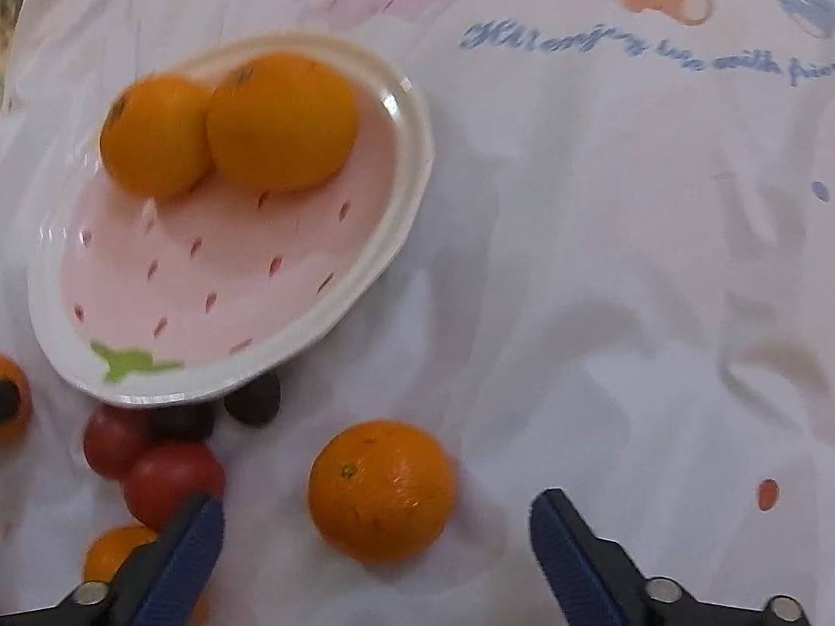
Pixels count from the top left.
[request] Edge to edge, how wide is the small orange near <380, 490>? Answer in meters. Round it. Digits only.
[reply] 0.04
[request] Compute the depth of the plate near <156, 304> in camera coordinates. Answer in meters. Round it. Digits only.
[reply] 0.19
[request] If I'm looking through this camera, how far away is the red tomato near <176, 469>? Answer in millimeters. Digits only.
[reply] 151
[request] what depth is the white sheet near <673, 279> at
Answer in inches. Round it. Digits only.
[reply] 6
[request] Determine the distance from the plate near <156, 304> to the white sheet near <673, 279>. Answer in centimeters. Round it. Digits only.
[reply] 21
